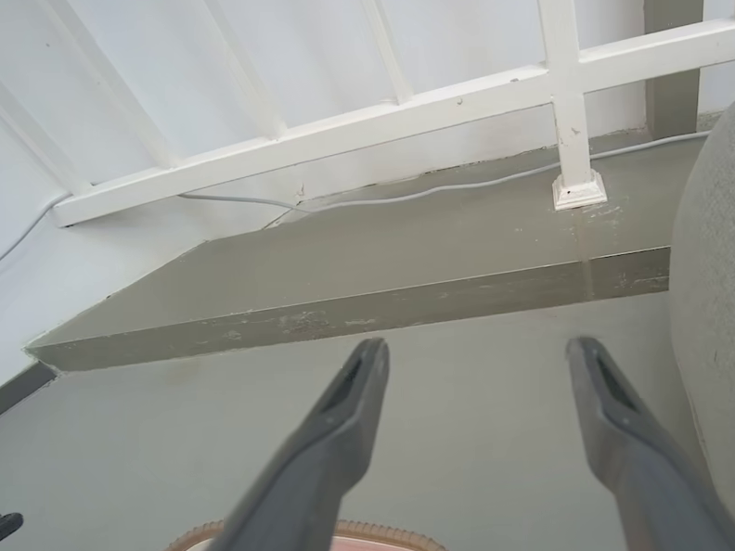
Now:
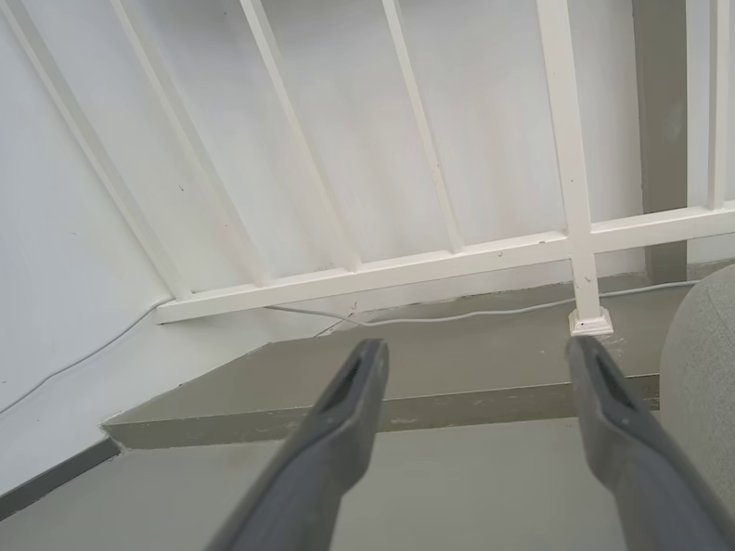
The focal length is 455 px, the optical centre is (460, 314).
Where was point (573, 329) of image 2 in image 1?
[557, 201]
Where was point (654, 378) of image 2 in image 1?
[663, 252]
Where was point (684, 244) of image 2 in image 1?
[697, 77]
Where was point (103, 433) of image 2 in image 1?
[30, 357]
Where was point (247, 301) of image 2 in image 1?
[156, 190]
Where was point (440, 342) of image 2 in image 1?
[399, 226]
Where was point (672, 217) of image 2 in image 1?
[686, 34]
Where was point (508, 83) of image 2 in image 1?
out of view
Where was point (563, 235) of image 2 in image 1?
[542, 68]
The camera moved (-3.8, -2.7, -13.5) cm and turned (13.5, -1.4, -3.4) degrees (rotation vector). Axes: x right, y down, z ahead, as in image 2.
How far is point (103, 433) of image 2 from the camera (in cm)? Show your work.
In image 1: (30, 357)
Lens distortion: too large to triangulate
Estimated depth ≈ 94.3 cm
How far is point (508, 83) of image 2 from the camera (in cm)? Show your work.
In image 1: out of view, so can't triangulate
Estimated depth ≈ 84.7 cm
